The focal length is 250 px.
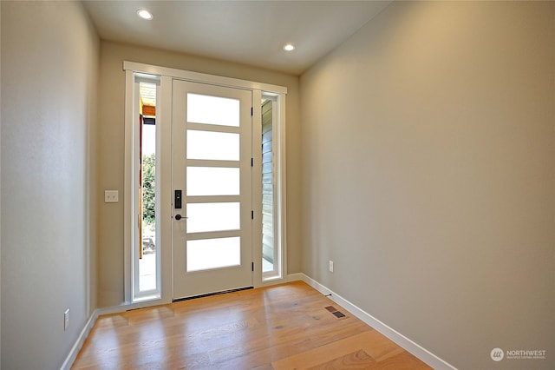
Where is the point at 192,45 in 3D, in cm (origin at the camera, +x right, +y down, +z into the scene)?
(-88, -145, 260)

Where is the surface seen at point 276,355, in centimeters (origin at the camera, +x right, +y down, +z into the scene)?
(-1, 125, 183)

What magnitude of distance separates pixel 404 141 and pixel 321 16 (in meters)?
1.29

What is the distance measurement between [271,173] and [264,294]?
4.86ft

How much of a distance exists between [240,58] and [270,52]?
0.36 metres

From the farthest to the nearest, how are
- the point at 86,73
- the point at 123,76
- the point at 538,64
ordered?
the point at 123,76 → the point at 86,73 → the point at 538,64

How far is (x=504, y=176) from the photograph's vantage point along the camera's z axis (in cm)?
136

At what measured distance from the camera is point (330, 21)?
223cm

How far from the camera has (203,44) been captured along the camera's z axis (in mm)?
2588

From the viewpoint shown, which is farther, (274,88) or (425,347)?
(274,88)

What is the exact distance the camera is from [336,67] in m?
2.68

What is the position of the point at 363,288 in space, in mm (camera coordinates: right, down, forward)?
(802, 963, 2326)

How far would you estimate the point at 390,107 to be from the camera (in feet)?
6.75

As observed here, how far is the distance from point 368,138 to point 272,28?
134 cm

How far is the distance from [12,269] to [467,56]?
8.71 feet

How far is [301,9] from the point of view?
206 cm

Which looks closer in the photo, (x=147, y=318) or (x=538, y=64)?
(x=538, y=64)

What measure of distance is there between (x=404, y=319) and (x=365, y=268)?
49 centimetres

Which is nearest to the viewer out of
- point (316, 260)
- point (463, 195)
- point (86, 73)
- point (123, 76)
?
point (463, 195)

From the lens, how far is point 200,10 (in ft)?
6.79

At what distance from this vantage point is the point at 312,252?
122 inches

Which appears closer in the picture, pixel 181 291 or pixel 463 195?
pixel 463 195

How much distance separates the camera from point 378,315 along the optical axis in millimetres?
2162
